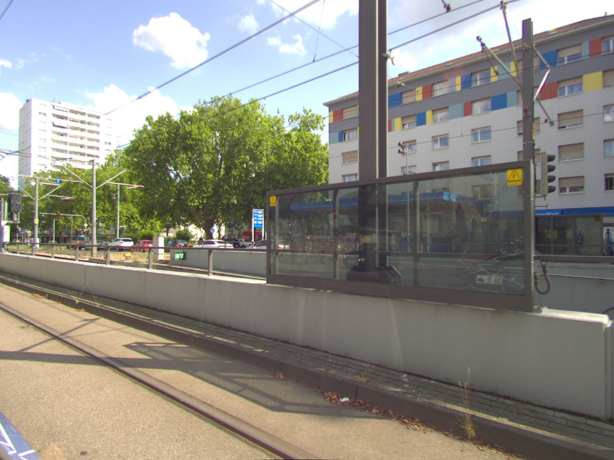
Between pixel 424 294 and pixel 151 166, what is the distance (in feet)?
143

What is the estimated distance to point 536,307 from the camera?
995 cm

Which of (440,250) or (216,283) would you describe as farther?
(216,283)

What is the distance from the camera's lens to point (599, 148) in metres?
32.3

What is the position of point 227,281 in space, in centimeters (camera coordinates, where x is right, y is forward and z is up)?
(-357, 1700, -223)

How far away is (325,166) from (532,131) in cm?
5324

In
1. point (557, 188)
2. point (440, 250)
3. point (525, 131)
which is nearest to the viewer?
point (440, 250)

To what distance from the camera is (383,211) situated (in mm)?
4008

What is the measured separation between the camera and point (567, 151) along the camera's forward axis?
112 ft

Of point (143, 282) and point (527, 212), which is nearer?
point (527, 212)

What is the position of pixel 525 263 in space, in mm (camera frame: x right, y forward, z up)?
(1687, 2993, -249)

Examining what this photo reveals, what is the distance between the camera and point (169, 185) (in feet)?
160

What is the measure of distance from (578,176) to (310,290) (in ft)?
102

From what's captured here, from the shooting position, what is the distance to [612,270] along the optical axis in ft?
29.5

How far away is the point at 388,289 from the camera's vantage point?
1272 cm

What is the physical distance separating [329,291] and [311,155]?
49495mm

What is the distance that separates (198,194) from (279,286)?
36241 mm

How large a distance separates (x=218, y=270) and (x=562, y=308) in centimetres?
1401

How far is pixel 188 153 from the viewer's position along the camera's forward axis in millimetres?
46009

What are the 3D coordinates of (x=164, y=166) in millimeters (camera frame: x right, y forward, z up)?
(-18672, 49615, 8014)

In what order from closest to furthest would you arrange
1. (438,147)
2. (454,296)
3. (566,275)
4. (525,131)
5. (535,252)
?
1. (535,252)
2. (566,275)
3. (525,131)
4. (454,296)
5. (438,147)

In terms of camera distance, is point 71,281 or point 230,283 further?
point 230,283

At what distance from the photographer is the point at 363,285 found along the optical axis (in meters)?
13.1
